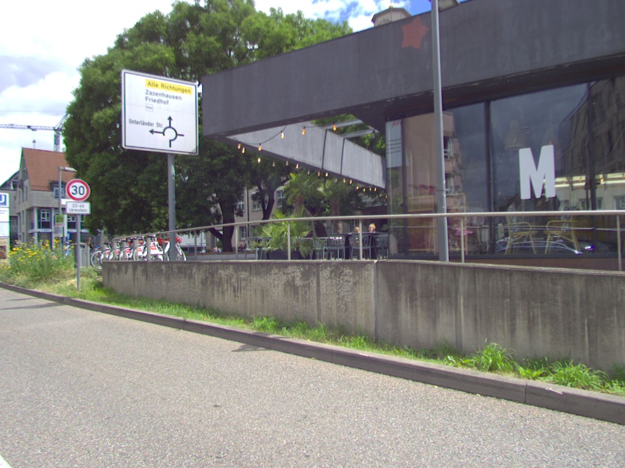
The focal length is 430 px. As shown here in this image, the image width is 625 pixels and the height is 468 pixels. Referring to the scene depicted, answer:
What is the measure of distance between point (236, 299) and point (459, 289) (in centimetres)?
406

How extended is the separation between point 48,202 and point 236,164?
172 feet

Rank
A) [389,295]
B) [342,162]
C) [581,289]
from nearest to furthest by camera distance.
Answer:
[581,289] → [389,295] → [342,162]

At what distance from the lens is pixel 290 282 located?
21.5 ft

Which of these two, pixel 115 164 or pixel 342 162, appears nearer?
pixel 342 162

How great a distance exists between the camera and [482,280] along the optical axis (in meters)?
4.64

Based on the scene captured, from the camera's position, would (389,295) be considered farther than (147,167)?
No

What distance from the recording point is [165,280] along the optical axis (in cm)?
933

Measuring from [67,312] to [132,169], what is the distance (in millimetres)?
16718

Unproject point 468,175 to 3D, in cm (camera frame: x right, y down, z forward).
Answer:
(413, -150, 1149)

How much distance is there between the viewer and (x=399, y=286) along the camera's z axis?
5.28m

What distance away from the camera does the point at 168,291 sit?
927 cm

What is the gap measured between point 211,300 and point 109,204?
62.9ft

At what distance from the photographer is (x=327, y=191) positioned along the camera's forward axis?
1715 cm

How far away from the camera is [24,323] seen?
8.08 m

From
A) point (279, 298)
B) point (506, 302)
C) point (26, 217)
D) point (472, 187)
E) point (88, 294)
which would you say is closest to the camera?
point (506, 302)

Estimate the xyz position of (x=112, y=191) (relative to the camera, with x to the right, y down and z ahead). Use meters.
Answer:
(-11.08, -2.26, 23.22)

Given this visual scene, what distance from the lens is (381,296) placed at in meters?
5.42

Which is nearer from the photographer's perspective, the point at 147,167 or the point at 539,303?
the point at 539,303

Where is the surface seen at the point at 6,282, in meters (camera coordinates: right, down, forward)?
(-11.35, 1.73, 15.44)

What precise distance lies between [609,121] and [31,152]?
7712 centimetres

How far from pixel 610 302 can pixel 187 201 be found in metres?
21.4

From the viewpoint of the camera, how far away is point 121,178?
23.4 m
